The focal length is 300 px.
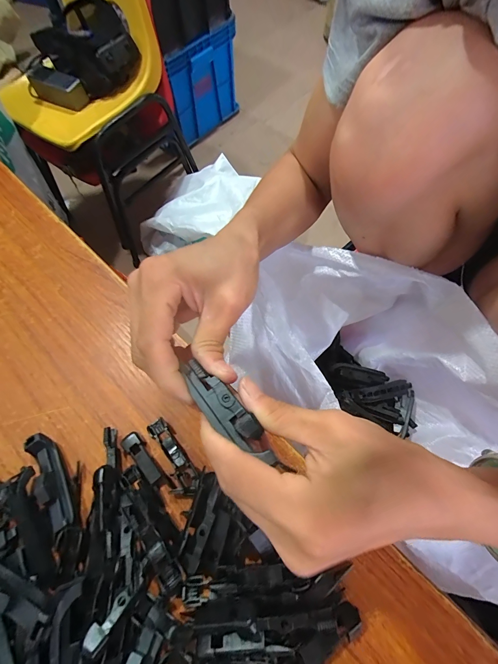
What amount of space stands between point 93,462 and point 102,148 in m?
0.750

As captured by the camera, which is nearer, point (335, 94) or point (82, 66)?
point (335, 94)

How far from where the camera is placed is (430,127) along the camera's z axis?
16.3 centimetres

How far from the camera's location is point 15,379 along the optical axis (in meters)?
0.264

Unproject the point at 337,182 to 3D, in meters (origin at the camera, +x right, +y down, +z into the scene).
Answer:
(0.065, -0.110, 0.225)

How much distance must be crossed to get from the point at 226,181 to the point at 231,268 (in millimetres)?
834

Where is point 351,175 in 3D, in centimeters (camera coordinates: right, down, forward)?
(6.8, -10.4, 20.2)

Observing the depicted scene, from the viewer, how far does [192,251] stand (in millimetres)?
176

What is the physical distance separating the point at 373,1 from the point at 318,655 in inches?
14.81

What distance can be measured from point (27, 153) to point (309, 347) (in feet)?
2.983

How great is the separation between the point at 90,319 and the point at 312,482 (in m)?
0.249

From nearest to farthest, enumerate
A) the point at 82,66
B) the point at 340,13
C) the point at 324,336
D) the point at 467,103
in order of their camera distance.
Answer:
the point at 467,103
the point at 340,13
the point at 324,336
the point at 82,66

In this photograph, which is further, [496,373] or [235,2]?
[235,2]

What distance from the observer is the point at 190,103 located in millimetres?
1136

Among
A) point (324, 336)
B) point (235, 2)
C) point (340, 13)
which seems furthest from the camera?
point (235, 2)

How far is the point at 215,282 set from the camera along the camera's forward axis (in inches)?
6.90

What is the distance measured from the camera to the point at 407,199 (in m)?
0.200

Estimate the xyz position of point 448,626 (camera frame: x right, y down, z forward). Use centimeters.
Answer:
(12.4, 18.4, 19.0)

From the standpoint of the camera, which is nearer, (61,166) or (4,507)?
(4,507)

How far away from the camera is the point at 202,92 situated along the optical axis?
3.789ft

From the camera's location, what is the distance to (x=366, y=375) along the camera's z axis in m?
0.395

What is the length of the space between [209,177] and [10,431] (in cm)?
85.4

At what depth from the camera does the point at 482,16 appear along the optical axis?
146 mm
